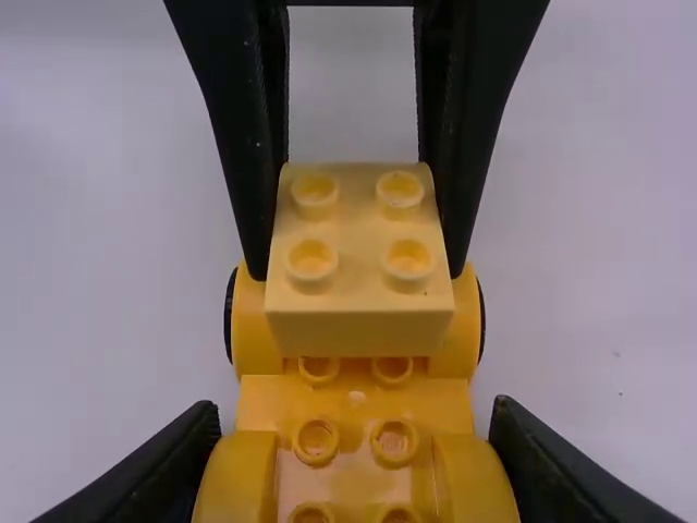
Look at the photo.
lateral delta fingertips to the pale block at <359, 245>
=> Approximately 1 mm right.
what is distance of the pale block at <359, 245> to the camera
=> It's 77 mm away.
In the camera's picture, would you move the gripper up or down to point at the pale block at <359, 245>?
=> Move the hand up.
